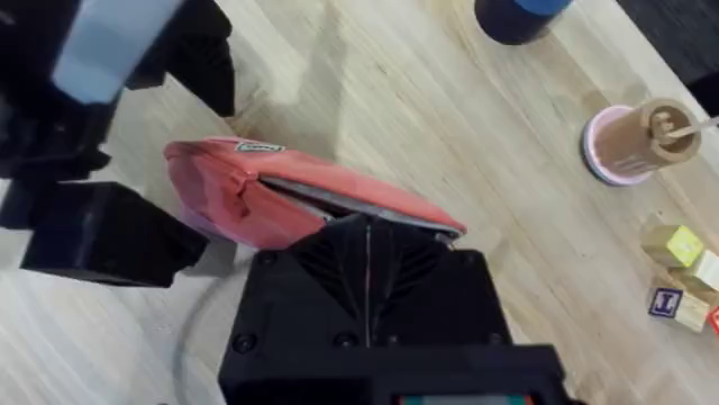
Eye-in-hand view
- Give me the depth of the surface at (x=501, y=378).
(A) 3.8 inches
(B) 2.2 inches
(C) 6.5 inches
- A
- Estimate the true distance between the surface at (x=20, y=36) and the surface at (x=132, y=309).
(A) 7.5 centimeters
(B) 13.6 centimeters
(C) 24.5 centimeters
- C
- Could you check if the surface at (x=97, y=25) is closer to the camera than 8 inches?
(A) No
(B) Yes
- B
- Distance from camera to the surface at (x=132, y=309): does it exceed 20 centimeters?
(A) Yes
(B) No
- A
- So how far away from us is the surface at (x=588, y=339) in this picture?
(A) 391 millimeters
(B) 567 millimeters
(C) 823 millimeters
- A
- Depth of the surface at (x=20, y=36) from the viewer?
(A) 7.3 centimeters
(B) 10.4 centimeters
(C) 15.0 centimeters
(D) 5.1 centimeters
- C
